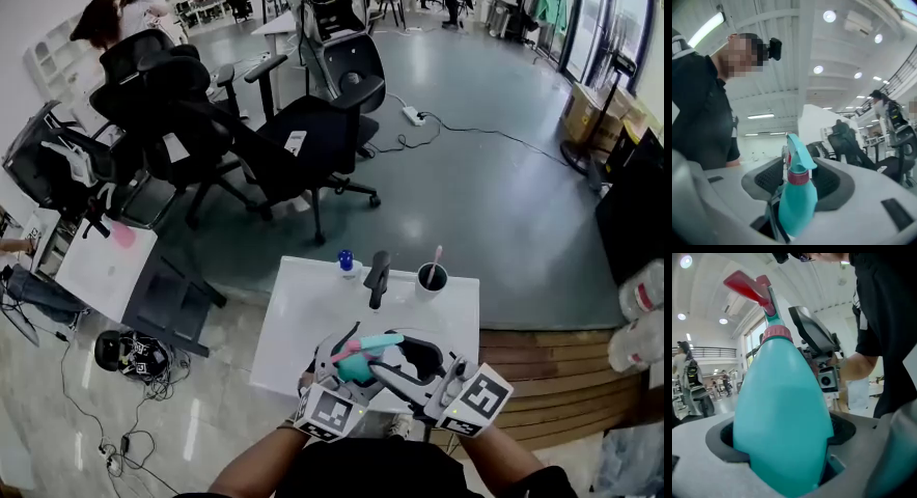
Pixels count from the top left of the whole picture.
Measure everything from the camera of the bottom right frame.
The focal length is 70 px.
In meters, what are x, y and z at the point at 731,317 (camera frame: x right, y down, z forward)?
(-4.073, -4.005, 2.925)

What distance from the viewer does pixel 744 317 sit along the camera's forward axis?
10.373 feet

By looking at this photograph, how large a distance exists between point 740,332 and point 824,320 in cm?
577.9

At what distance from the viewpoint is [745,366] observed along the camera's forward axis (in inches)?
175.71

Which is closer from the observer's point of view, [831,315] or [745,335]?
[831,315]

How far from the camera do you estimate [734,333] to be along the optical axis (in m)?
3.945

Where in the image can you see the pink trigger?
(748, 287)

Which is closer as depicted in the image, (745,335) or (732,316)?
(732,316)

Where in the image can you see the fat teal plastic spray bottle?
(781,406)

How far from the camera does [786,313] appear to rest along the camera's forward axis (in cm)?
249.9

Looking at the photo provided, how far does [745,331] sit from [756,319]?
1444 mm

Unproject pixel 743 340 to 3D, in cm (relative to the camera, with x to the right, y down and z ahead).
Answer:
(-384.4, -278.5, 444.2)

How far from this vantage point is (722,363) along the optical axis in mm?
3635

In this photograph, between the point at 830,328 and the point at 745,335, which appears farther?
the point at 745,335

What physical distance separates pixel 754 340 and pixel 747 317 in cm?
160.6

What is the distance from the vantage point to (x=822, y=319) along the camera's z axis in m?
1.991

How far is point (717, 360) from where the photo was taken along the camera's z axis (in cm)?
332.9

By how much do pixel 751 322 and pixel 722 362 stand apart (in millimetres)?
3552

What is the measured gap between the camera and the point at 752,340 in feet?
13.737
